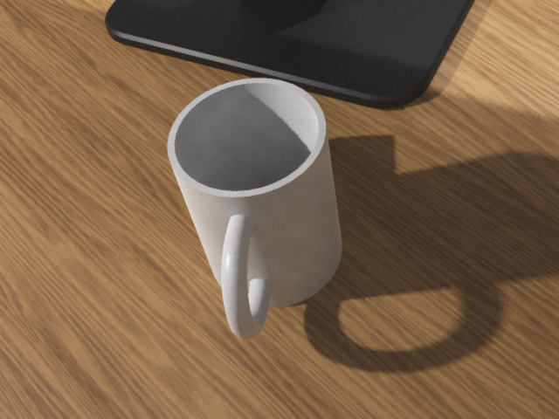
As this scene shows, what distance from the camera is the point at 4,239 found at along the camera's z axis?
40.5 cm

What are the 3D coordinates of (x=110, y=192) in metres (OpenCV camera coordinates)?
(-0.092, -0.009, 0.415)

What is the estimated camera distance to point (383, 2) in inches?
18.23

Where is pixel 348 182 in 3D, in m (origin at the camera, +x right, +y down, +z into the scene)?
(0.036, -0.014, 0.395)

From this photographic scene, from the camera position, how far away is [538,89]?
1.362 feet

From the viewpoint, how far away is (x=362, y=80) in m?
0.424

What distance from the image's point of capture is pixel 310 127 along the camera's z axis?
1.082ft

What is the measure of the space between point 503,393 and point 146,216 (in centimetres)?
19.8

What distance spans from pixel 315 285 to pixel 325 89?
0.127 m

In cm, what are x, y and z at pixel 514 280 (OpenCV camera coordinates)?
(10.7, 3.2, 34.7)

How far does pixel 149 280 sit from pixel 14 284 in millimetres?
71

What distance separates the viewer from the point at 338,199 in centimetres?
39.0

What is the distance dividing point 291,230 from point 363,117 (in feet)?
0.430

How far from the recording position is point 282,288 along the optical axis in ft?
1.127

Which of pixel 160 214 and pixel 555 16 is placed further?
pixel 555 16

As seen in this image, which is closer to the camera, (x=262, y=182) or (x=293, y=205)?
(x=293, y=205)

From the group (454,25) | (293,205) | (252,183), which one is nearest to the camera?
(293,205)

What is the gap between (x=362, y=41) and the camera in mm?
444

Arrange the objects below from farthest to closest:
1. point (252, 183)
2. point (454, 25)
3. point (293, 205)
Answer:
point (454, 25)
point (252, 183)
point (293, 205)

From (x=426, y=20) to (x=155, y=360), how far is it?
251mm

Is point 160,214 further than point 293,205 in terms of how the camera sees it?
Yes

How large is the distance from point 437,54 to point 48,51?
0.821 ft

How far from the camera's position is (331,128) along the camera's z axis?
0.420 meters
